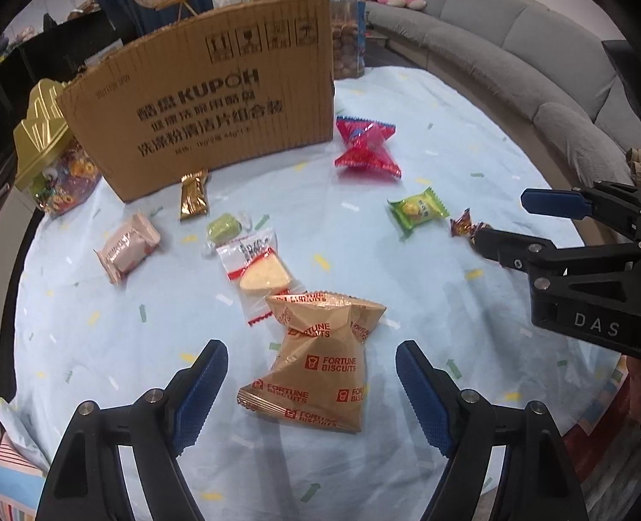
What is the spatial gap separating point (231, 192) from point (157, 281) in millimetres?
100

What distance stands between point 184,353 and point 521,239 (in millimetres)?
213

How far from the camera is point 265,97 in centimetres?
18.5

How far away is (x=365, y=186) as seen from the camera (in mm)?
217

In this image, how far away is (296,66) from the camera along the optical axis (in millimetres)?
167

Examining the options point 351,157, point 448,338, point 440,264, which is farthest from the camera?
point 351,157

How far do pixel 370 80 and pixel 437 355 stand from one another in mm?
393

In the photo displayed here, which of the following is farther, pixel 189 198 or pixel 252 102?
pixel 189 198

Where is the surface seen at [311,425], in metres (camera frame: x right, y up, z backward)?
(-0.004, -0.094, -0.128)

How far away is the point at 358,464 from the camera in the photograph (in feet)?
0.379

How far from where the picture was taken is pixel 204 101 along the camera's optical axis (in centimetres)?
16.8

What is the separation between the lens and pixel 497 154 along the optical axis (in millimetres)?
246

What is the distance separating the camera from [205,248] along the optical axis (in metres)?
0.191

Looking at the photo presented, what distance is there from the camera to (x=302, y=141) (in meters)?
0.239

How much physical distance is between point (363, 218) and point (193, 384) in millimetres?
164

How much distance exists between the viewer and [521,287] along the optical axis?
0.165 m

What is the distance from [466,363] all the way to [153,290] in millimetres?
233

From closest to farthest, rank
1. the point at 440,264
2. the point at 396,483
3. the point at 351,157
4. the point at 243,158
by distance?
the point at 396,483
the point at 440,264
the point at 351,157
the point at 243,158

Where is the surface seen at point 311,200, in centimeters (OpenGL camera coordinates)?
(-0.7, 4.9, -21.0)

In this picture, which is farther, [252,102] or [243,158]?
[243,158]

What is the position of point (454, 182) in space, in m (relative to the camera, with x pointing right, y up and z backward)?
(0.128, 0.076, -0.219)

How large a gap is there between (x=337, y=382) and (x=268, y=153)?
0.703 feet

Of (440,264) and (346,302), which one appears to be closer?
(346,302)
